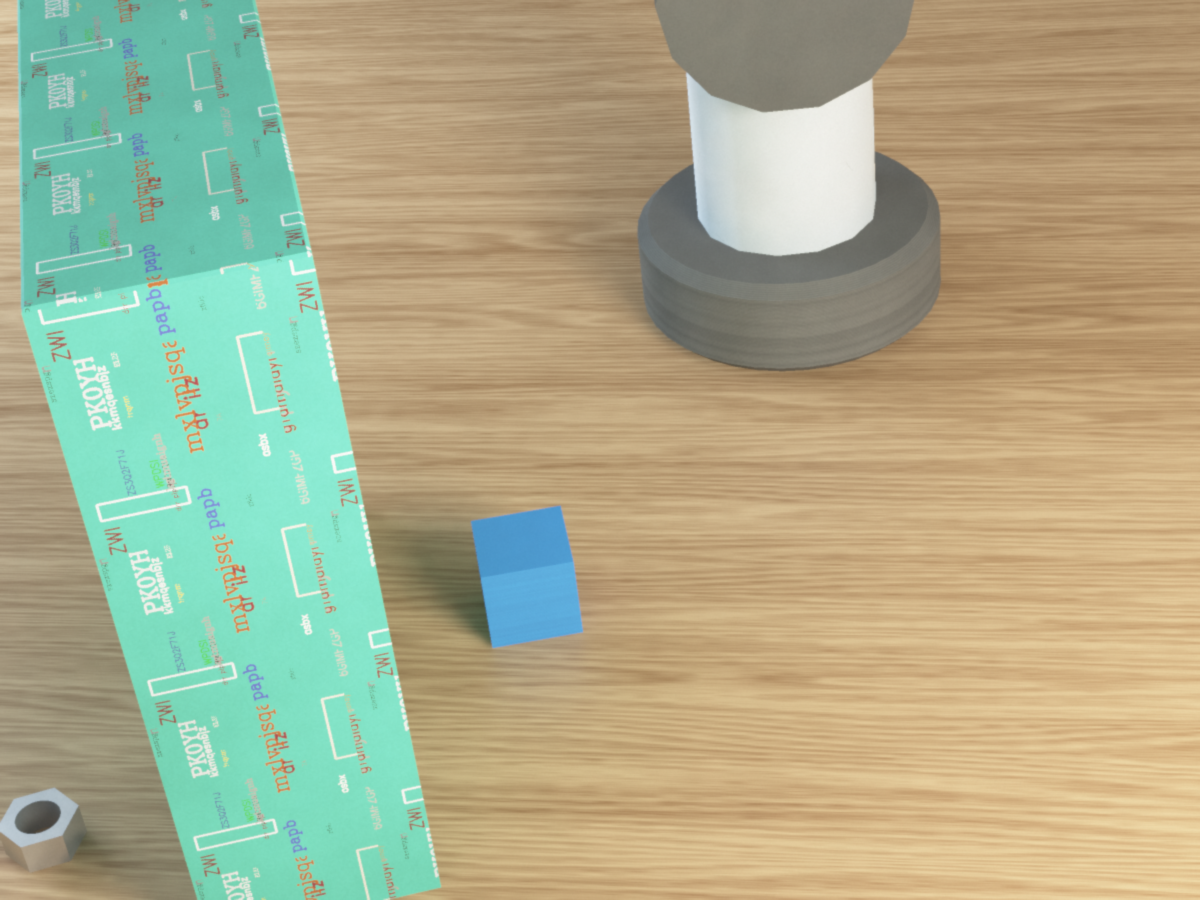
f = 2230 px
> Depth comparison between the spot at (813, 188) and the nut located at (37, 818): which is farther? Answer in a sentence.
When the spot at (813, 188) and the nut located at (37, 818) are compared by camera distance, the farther is the spot at (813, 188).
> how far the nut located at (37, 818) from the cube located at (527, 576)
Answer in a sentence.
As the crow flies, the nut located at (37, 818) to the cube located at (527, 576) is 151mm.
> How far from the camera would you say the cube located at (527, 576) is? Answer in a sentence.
The cube located at (527, 576) lies at roughly 641mm from the camera.
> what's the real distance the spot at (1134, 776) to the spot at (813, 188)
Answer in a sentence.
From the spot at (1134, 776) to the spot at (813, 188) it is 235mm.
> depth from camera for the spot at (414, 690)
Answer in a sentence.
Along the camera's viewing axis, the spot at (414, 690) is 643mm out.
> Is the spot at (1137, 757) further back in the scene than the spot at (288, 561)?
Yes
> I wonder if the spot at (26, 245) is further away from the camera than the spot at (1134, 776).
No
